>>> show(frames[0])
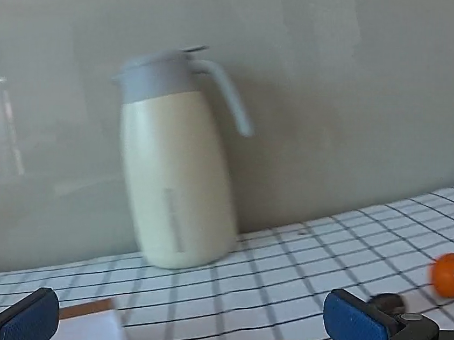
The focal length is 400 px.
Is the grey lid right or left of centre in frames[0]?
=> Left.
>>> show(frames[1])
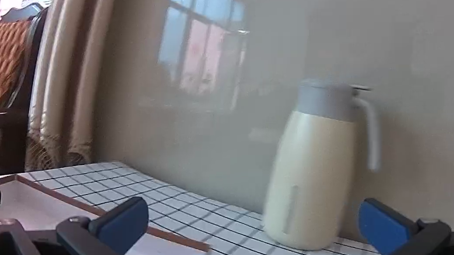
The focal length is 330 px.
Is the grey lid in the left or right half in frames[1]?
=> Right.
